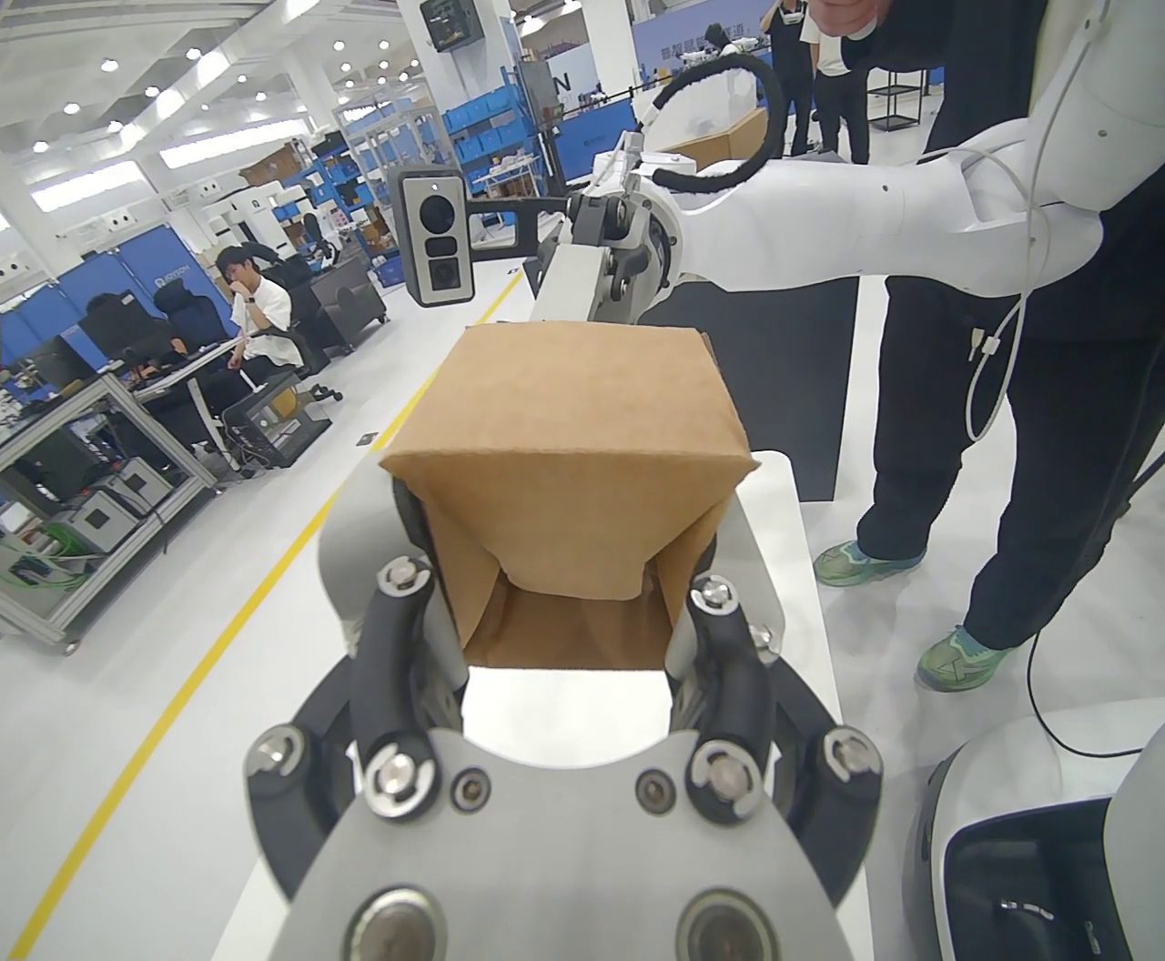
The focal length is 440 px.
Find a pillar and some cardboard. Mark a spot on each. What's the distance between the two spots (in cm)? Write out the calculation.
Pillar: at (608, 25), depth ≈ 519.0 cm
Cardboard: at (576, 465), depth ≈ 9.4 cm
Difference across the image ≈ 593.4 cm
Depth difference = 519.0 - 9.4 = 509.6 cm
Total distance = √(difference across the image² + depth difference²) = √(593.4² + 509.6²) = 782.2 cm
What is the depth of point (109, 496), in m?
2.206
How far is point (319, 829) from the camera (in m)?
0.061
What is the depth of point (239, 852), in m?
1.087
